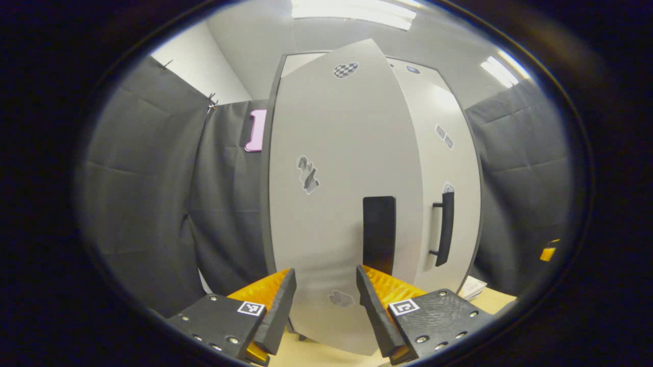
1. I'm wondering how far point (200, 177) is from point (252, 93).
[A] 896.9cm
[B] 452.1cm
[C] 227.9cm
C
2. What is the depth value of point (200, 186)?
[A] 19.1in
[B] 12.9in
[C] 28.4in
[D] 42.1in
C
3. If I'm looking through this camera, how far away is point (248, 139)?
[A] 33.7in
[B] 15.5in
A
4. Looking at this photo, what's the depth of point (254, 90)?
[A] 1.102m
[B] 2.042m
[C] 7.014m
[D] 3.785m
B
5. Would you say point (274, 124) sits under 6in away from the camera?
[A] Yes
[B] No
B
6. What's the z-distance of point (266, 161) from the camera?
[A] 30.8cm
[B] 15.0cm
A
